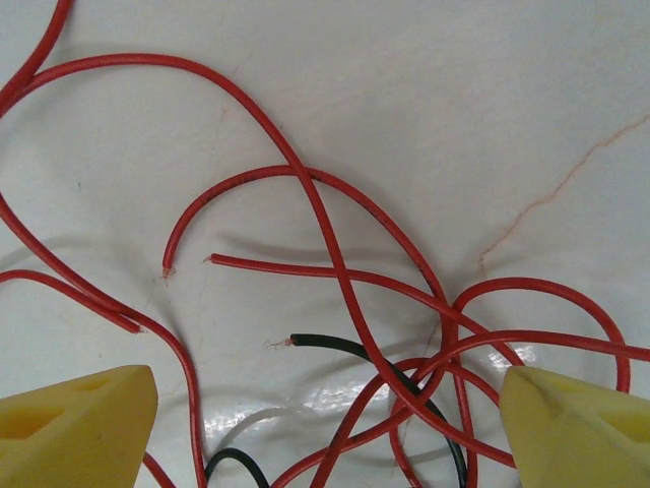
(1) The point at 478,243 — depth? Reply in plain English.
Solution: The estimated depth of the point at 478,243 from the camera is 4.8 in.
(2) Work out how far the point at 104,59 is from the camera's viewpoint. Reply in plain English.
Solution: The photo places the point at 104,59 at a depth of 4.7 in.
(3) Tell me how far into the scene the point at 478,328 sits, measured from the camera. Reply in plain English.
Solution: The depth of the point at 478,328 is 4.7 in.
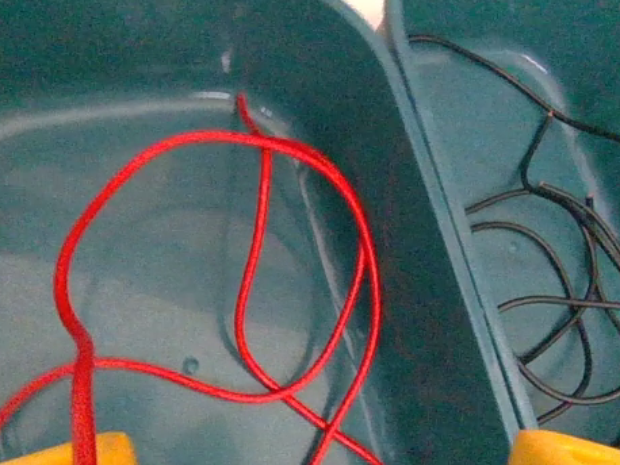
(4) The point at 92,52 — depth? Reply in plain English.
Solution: The estimated depth of the point at 92,52 from the camera is 7.4 in.
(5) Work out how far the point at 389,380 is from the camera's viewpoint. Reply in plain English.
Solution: The photo places the point at 389,380 at a depth of 8.2 in.
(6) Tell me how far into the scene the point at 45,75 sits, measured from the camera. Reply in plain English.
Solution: The depth of the point at 45,75 is 7.4 in.
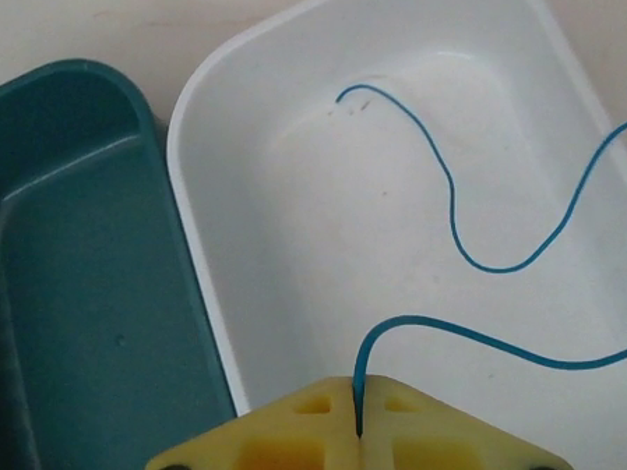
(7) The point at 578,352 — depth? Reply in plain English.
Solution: The estimated depth of the point at 578,352 from the camera is 9.0 in.
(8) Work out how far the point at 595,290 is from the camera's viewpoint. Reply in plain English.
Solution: The photo places the point at 595,290 at a depth of 9.0 in.
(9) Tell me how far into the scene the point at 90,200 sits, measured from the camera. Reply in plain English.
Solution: The depth of the point at 90,200 is 12.5 in.
